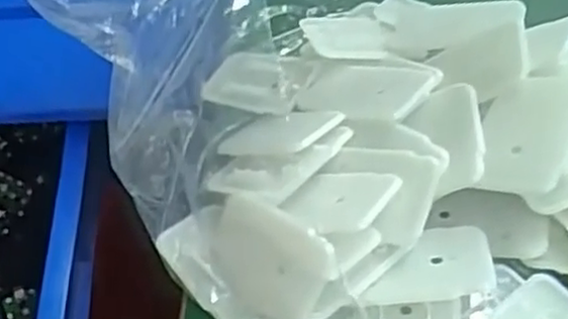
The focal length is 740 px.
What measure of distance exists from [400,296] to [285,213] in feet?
0.204

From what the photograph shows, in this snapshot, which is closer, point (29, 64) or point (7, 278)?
point (29, 64)

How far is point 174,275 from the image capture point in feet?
1.170

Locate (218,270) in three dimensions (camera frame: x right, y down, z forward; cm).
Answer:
(-3.1, 5.2, 34.6)

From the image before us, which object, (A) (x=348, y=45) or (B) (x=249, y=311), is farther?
(A) (x=348, y=45)

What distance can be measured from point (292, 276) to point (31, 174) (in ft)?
1.327

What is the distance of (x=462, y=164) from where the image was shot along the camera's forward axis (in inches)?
13.41

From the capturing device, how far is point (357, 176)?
35.4cm

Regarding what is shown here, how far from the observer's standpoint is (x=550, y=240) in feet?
1.134

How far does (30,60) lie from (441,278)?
1.170 ft

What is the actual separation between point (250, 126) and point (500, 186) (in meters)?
0.139

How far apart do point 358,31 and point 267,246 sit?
0.521 ft

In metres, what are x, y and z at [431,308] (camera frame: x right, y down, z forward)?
(0.062, 0.063, 0.318)

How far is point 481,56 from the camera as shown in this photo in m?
0.382

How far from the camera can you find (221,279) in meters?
0.344

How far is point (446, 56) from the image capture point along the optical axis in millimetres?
402

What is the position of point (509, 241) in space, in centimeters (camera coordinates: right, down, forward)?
(10.3, 3.8, 35.1)

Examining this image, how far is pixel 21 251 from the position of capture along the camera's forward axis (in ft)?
2.019

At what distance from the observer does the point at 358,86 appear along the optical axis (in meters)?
0.398

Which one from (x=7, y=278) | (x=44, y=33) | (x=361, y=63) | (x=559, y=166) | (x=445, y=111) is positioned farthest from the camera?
(x=7, y=278)

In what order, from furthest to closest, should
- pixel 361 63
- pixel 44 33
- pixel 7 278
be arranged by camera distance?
pixel 7 278
pixel 44 33
pixel 361 63

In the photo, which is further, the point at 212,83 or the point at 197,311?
the point at 212,83
